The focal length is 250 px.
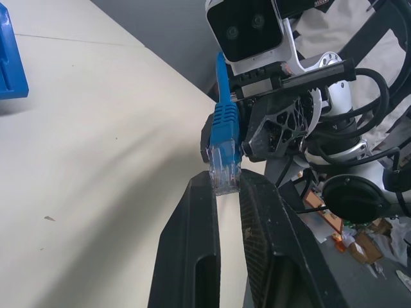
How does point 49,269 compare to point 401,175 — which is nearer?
point 49,269

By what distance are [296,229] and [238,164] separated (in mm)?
41

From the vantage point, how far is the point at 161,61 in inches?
25.49

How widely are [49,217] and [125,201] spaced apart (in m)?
0.068

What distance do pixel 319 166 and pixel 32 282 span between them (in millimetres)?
291

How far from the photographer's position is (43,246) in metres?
0.168

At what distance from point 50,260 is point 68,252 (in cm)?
1.2

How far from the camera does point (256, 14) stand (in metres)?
0.140

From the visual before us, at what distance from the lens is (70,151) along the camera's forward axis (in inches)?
9.57

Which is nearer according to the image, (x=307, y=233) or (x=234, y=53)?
(x=307, y=233)

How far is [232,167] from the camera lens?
98mm

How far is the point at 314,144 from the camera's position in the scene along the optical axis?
0.283m

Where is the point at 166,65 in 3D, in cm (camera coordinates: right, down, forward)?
(-10.2, -23.3, 65.3)

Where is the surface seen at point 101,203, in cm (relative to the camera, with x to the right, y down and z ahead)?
(-9.2, 4.3, 22.3)

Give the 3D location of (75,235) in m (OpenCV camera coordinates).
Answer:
(-0.097, 0.061, 0.187)

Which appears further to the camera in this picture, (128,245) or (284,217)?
(128,245)

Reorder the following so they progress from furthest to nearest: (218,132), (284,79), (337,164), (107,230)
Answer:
(337,164), (107,230), (284,79), (218,132)

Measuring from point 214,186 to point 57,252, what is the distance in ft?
0.460

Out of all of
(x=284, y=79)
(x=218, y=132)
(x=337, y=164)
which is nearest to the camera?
(x=218, y=132)

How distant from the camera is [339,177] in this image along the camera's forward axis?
28.2cm

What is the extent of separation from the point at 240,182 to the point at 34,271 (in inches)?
5.86

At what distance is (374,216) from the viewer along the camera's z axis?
0.272 meters

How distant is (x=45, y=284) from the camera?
154 mm
